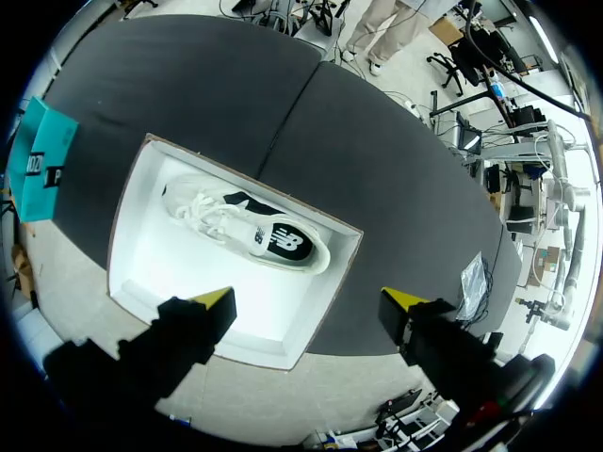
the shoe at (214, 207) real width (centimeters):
8
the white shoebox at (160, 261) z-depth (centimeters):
31
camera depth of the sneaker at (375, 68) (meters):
1.18
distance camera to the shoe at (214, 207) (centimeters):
26
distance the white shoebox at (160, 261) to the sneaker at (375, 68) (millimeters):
1803
